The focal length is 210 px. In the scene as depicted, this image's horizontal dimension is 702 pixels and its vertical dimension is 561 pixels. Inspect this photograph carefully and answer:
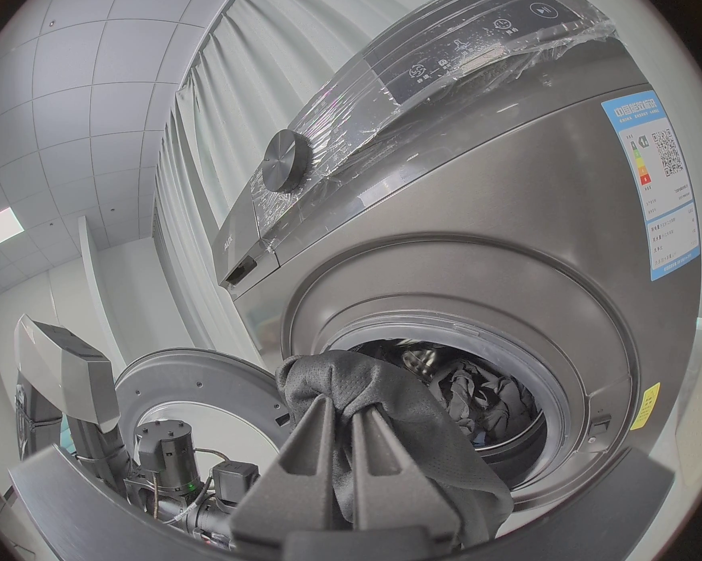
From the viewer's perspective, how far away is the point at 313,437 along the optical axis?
2.34 inches

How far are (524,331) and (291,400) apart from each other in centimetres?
16.3

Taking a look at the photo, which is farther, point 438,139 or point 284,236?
point 284,236

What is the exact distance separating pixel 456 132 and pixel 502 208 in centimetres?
5.3

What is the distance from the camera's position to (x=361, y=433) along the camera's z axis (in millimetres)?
62

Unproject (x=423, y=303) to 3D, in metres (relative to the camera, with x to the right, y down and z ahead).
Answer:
(0.061, 0.019, 0.168)

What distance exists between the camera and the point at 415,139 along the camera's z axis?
11.7 cm

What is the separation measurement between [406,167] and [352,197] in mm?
48

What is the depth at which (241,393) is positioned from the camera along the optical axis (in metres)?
0.275

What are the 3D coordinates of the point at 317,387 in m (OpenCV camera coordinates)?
(-0.014, 0.046, 0.082)

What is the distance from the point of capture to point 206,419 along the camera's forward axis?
0.828 feet

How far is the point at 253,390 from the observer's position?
28.0 centimetres

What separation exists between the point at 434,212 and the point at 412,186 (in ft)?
0.074

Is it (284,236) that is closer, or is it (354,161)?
(354,161)

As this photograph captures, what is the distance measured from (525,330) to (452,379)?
0.991ft

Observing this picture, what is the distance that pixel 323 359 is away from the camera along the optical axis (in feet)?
0.283

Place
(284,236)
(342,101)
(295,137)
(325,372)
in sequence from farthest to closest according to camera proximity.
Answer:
1. (284,236)
2. (295,137)
3. (342,101)
4. (325,372)

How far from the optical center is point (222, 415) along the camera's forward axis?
262 mm

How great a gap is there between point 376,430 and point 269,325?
0.936 feet

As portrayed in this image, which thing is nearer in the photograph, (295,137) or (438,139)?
(438,139)

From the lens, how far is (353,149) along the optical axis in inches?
5.33

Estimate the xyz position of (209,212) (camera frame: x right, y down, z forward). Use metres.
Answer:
(-0.914, -0.448, 1.144)

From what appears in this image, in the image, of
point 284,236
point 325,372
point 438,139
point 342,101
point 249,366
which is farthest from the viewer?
point 249,366
